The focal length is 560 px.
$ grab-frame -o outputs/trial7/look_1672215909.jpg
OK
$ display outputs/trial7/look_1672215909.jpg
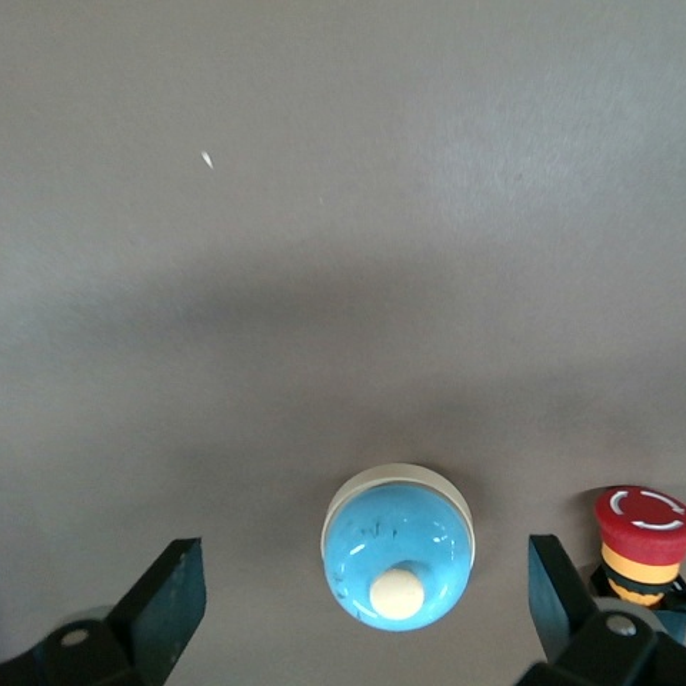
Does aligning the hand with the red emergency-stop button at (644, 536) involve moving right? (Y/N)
Y
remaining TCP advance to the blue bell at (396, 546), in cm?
In the gripper's forward direction, the gap from the tips to the blue bell at (396, 546) measures 3.7 cm.
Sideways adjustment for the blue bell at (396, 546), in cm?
The arm's lateral step to align the jaws with the blue bell at (396, 546) is 0.9 cm to the right.
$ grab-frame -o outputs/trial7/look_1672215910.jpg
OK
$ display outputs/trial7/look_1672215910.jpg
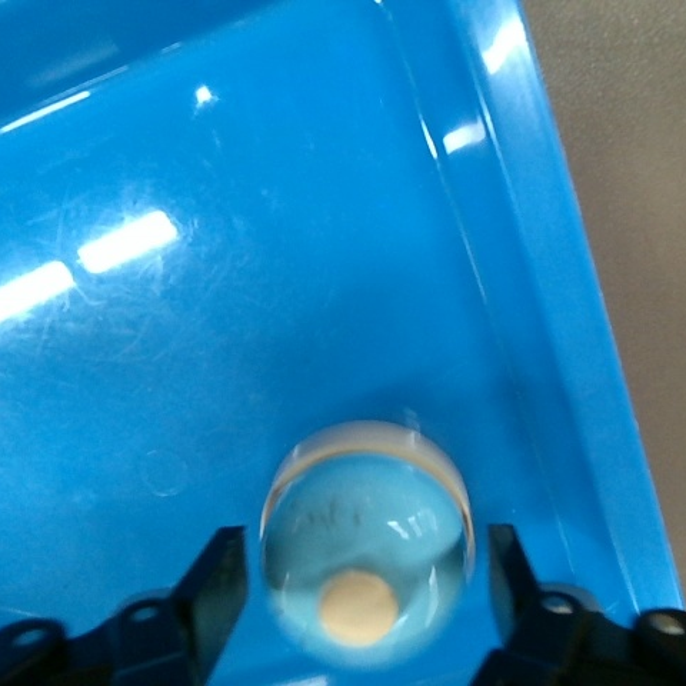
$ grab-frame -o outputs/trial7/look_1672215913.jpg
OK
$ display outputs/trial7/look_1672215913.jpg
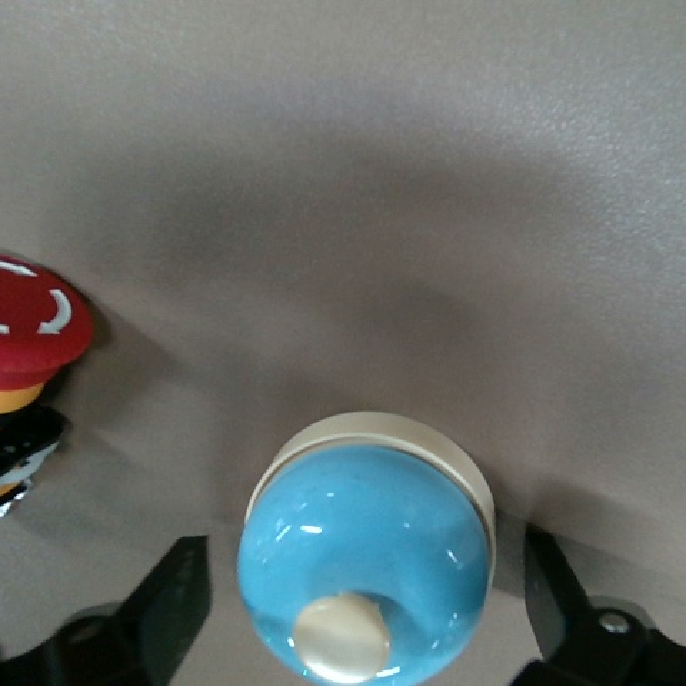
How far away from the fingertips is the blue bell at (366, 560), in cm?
The Euclidean distance from the gripper fingertips to the blue bell at (366, 560) is 5.6 cm.
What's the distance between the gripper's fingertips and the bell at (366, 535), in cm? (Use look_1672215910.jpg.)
The distance separating the bell at (366, 535) from the fingertips is 2.8 cm.
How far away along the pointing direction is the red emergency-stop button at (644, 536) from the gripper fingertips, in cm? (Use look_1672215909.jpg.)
The gripper's remaining advance to be level with the red emergency-stop button at (644, 536) is 3.7 cm.
